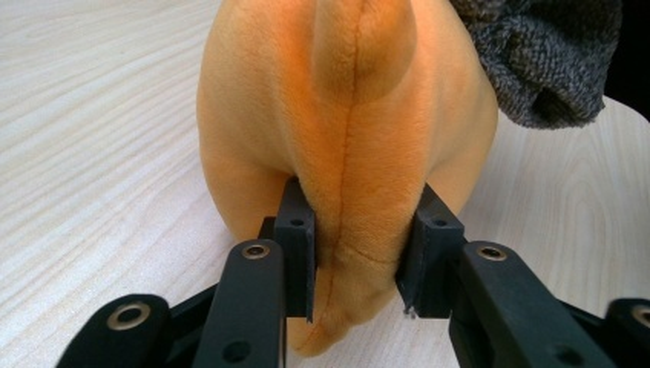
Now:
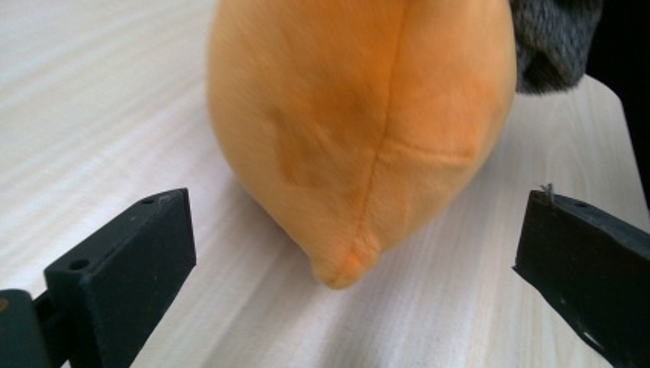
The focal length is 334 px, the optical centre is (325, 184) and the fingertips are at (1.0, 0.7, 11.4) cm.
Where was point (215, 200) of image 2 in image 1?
[207, 242]
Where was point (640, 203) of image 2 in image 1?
out of view
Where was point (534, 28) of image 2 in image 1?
[535, 65]
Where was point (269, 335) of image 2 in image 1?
out of view
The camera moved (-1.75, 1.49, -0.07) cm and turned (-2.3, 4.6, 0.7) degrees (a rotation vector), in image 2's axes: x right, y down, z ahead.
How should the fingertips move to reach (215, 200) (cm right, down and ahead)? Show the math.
Match in image 1: (207, 242)
Lens distortion: small
With the camera's turn undone = (207, 242) rotated by (2.3, -4.6, -0.7) degrees = (177, 232)
Shift in x = 177 - 215 = -38 px
Pixels from centre = 177 - 325 = -148 px
Depth = (focal length · move right - pixels from centre · move ahead) / shift = (334 · (-1.75) - (-148) · (-0.07)) / (-38) = (-584.5 - 10.36) / (-38) = -594.86 / (-38) = 15.7 cm
Right of the camera = (x - centre x) · depth / focal length = (215 - 325) · 15.7 / 334 = -5.2 cm
Down from the camera = (y - centre y) · depth / focal length = (200 - 184) · 15.7 / 334 = 0.8 cm
From the fingertips = (right, down, depth) - fingertips = (-5.2, 0.8, 15.7) - (1.0, 0.7, 11.4) = (-6.2, 0.1, 4.3) cm
Would closing now pinch that exact spot? no
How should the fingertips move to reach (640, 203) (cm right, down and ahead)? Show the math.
Match in image 1: out of view, so can't triangulate
Estimated depth ≈ 23.9 cm
Right of the camera ≈ 22.8 cm
Down from the camera ≈ 1.4 cm
From the fingertips = (right, down, depth) - fingertips = (22.8, 1.4, 23.9) - (1.0, 0.7, 11.4) = (21.8, 0.7, 12.5) cm
Would closing now pinch that exact spot? no
